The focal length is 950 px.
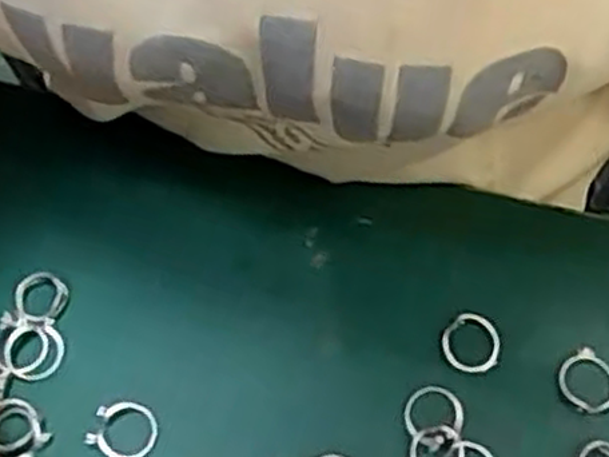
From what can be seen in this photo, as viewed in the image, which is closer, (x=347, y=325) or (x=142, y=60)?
(x=142, y=60)

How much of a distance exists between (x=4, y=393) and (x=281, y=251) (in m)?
0.118

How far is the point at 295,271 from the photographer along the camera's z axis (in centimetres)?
38.3

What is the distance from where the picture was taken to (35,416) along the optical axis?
36.6 centimetres

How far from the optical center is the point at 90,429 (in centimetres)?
36.0

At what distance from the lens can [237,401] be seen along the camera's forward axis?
36.3cm

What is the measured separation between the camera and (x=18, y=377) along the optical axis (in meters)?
0.376

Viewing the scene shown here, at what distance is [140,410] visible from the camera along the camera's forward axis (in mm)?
364

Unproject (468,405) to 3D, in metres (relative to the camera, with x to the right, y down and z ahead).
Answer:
(0.060, 0.065, 0.350)

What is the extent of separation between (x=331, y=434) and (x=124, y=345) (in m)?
0.088

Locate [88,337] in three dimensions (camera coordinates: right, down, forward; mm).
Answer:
(-84, 42, 380)

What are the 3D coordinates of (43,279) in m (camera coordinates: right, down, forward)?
(-0.104, 0.020, 0.390)

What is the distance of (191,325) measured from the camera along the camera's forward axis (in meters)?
0.378

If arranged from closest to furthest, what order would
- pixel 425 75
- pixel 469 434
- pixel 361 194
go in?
1. pixel 425 75
2. pixel 469 434
3. pixel 361 194

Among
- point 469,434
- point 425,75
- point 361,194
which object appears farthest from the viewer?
point 361,194

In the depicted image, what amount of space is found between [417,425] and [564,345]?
0.208 ft

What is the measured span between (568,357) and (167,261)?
0.163 m

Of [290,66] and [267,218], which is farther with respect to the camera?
[267,218]

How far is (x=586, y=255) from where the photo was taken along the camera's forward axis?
369 mm

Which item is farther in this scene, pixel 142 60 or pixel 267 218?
pixel 267 218

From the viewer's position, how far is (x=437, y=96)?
0.262 metres

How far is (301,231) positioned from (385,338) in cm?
5.7

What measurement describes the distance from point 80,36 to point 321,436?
0.556ft
